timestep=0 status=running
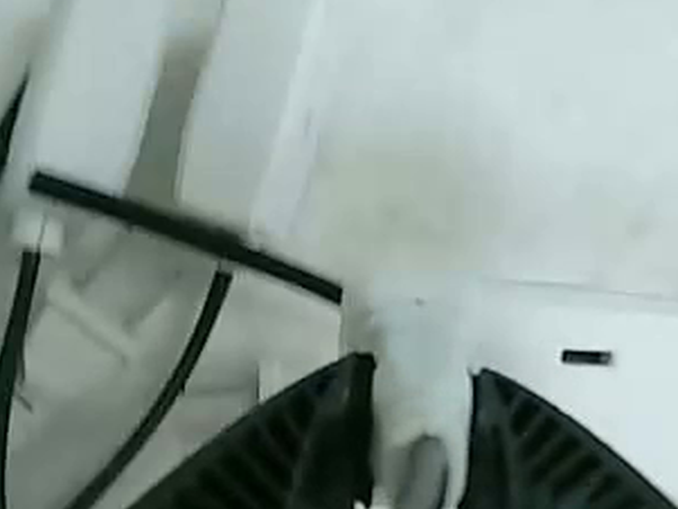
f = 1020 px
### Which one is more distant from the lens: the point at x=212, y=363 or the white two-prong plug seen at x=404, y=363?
The point at x=212, y=363

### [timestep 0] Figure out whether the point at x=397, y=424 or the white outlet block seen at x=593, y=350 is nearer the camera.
The point at x=397, y=424

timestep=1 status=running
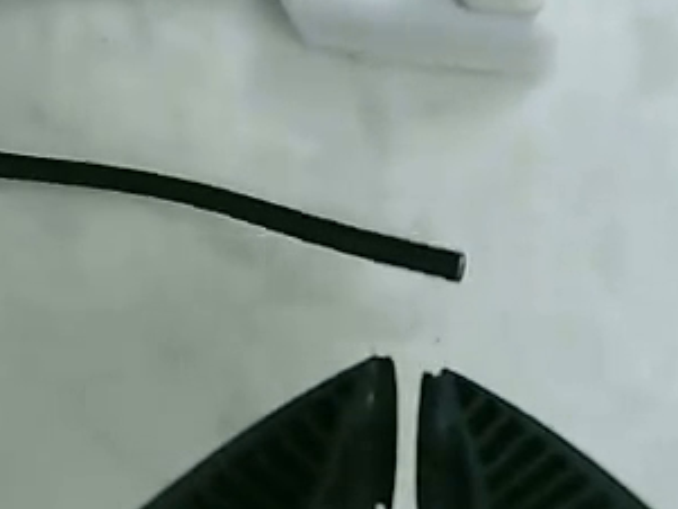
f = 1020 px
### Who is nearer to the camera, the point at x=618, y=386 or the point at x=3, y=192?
The point at x=618, y=386

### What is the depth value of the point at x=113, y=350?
Approximately 0.198 m

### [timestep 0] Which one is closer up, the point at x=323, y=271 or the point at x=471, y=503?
The point at x=471, y=503

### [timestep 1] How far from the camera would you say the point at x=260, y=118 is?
Approximately 0.199 m

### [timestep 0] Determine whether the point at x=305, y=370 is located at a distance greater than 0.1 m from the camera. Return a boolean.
True

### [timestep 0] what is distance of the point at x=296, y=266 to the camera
Approximately 0.212 m

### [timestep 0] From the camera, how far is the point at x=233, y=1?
Approximately 0.208 m

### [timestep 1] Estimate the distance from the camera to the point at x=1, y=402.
Approximately 0.201 m

